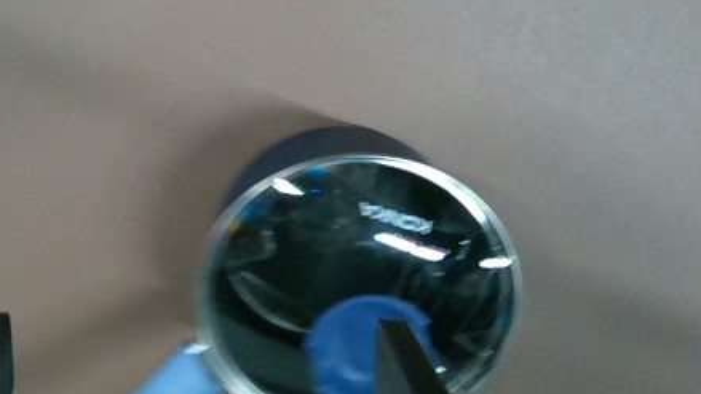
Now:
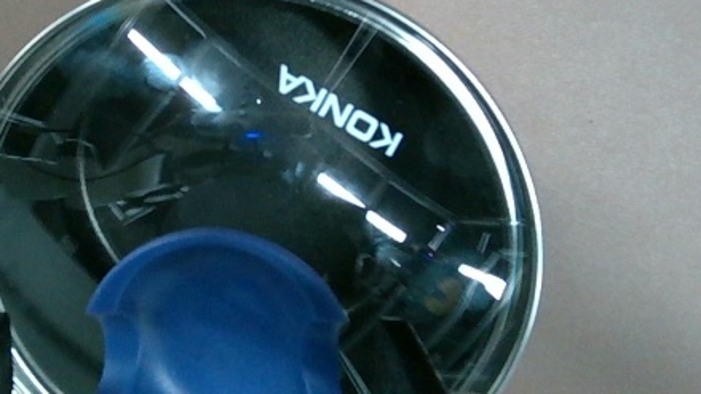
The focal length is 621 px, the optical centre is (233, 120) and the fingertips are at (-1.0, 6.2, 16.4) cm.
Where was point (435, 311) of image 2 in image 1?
[467, 296]
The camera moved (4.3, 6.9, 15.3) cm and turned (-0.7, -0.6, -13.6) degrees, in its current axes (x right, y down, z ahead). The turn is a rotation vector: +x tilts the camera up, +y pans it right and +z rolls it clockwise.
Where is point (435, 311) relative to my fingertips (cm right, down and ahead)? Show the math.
In image 1: (467, 296)
Lens distortion: small, but there's too little parallax to triangulate reliably
Estimated depth ≈ 19.8 cm
Right of the camera = (x − centre x) × depth / focal length = (435 − 233) × 19.8 / 621 = 6.4 cm
Down from the camera = (y − centre y) × depth / focal length = (311 − 120) × 19.8 / 621 = 6.1 cm
From the fingertips = (right, down, depth) − fingertips = (6.4, 6.1, 19.8) − (-1.0, 6.2, 16.4) = (7.4, -0.1, 3.4) cm
If I closed now, would that point be between the fingertips? no
